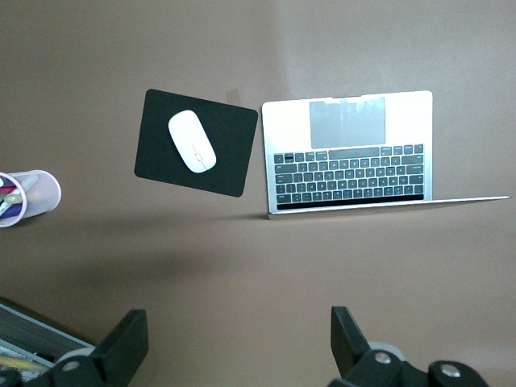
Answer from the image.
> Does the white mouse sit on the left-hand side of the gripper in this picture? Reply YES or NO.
YES
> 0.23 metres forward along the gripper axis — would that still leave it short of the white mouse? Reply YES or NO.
YES
